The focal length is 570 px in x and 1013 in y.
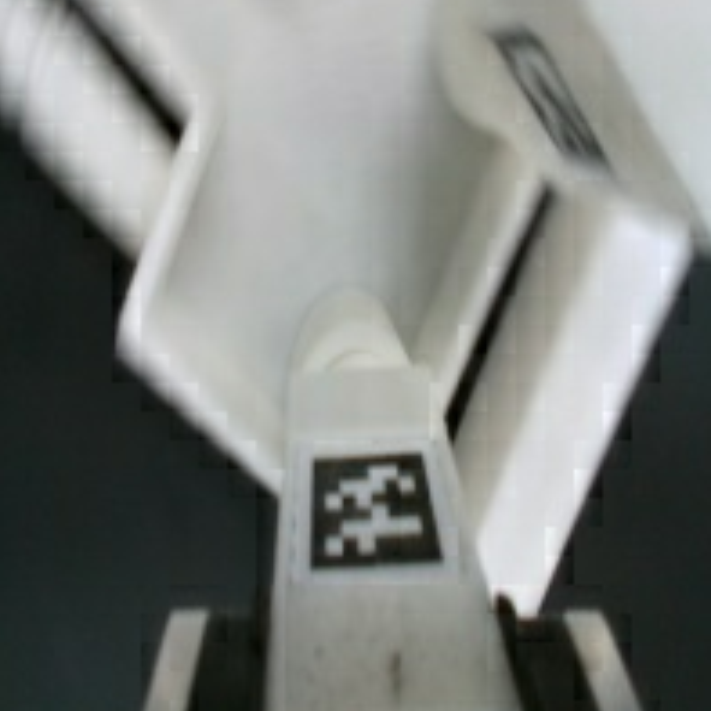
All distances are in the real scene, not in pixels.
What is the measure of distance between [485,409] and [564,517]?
0.024 m

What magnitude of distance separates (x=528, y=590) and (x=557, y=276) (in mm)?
45

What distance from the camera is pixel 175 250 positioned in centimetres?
15.1

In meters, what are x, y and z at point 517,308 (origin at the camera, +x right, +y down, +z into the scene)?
(0.042, -0.007, 0.150)

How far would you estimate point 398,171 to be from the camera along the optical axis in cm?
15.7

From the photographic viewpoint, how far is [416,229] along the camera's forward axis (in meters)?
0.160

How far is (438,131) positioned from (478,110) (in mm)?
11

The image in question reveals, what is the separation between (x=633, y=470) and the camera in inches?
6.98

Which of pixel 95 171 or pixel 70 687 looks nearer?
pixel 95 171

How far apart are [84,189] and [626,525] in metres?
0.167

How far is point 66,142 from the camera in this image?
0.144 m

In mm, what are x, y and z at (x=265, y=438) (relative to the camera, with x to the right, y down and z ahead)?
(-24, 12, 152)

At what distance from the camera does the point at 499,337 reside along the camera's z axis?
0.156 m

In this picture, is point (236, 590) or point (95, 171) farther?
point (236, 590)

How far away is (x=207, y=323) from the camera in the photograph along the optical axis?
157mm

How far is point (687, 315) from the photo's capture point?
17.2cm

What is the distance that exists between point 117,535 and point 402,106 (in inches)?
4.16

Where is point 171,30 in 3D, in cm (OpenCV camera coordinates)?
(-4.7, -4.7, 14.5)

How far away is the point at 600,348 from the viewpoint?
5.51 inches

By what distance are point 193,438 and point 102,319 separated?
0.030 meters
